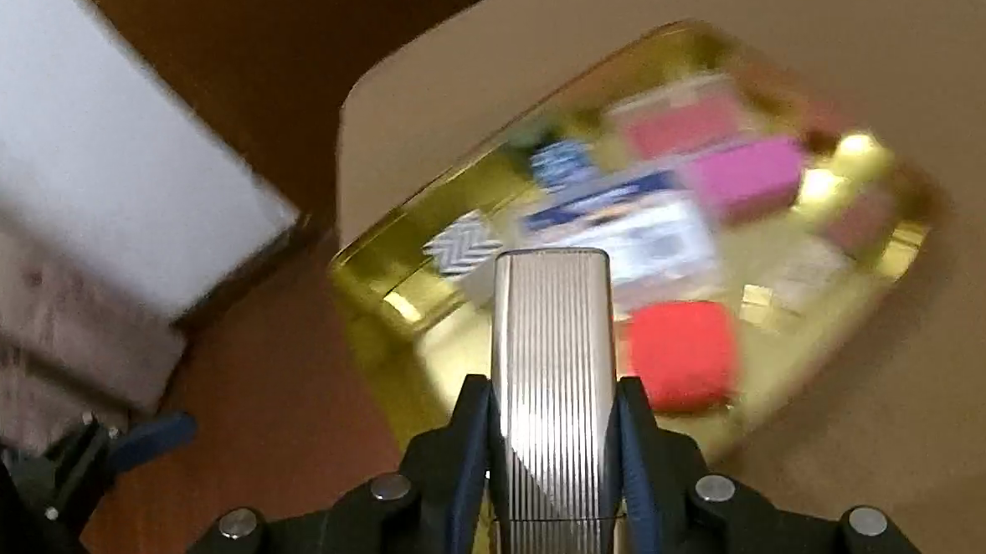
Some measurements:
required jaw opening for the block at (683, 346) ... 4.6 centimetres
the ribbed metal case at (552, 361)/the block at (683, 346) farther from lens ... The block
